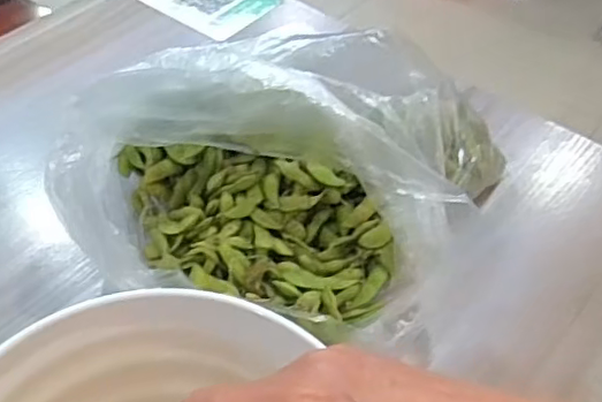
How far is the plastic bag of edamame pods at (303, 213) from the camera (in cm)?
43.5
